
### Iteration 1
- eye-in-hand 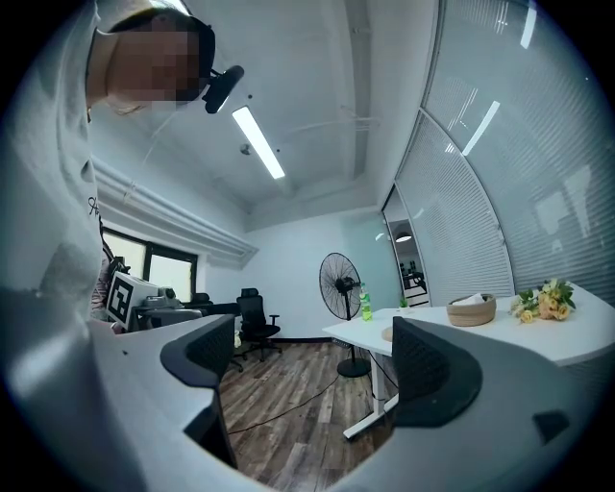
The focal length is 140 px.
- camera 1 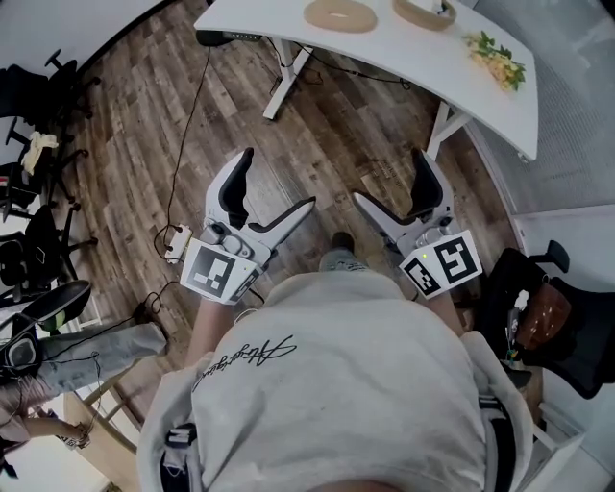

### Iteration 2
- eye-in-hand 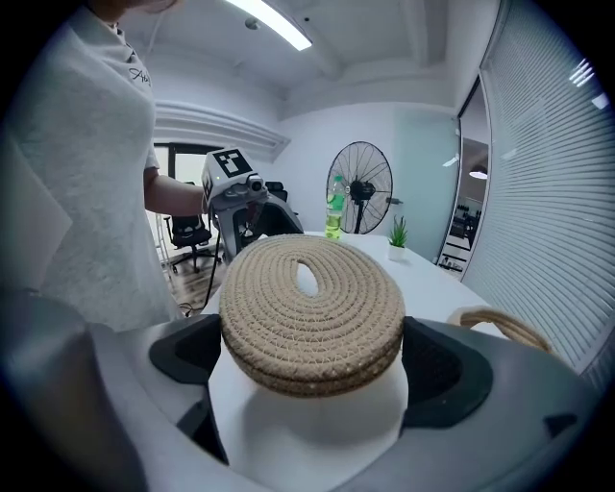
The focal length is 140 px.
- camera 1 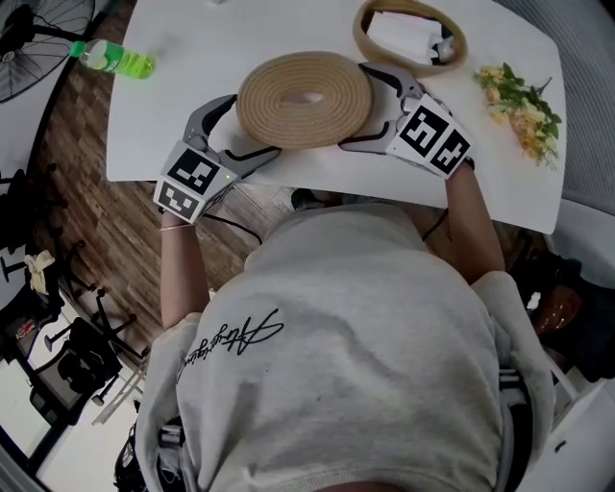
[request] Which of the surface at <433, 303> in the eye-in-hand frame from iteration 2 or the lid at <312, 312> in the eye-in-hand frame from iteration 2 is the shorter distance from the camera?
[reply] The lid at <312, 312> in the eye-in-hand frame from iteration 2, I think.
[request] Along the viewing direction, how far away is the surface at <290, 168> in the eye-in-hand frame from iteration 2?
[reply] Maybe 2.60 meters.
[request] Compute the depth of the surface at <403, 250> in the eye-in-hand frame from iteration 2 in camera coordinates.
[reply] 0.40 meters.
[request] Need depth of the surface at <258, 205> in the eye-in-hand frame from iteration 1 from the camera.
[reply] Close to 3.52 meters.
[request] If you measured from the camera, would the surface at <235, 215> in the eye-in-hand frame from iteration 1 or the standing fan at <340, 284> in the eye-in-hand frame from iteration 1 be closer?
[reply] The standing fan at <340, 284> in the eye-in-hand frame from iteration 1, by the look of it.
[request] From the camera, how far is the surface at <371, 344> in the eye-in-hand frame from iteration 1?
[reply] The camera is 0.48 meters from the surface at <371, 344> in the eye-in-hand frame from iteration 1.
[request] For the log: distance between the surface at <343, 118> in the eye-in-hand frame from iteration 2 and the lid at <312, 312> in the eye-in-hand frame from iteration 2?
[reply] Roughly 2.71 meters.
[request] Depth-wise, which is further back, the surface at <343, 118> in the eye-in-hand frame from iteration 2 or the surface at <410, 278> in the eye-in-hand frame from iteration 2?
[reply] My answer is the surface at <343, 118> in the eye-in-hand frame from iteration 2.
